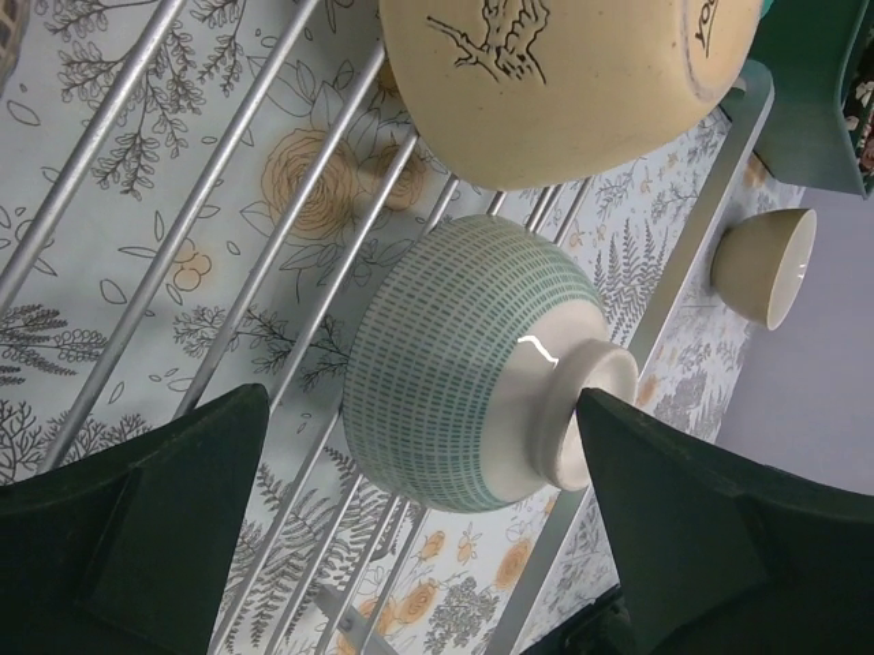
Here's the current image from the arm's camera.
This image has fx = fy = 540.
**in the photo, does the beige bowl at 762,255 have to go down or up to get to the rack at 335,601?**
down

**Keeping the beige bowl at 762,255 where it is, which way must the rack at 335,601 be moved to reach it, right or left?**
right

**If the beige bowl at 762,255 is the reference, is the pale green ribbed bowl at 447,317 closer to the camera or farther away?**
closer

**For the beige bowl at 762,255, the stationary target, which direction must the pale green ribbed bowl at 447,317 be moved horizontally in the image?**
right

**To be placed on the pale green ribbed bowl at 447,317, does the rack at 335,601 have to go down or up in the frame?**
up

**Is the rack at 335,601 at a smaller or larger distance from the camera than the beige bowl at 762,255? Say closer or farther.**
closer

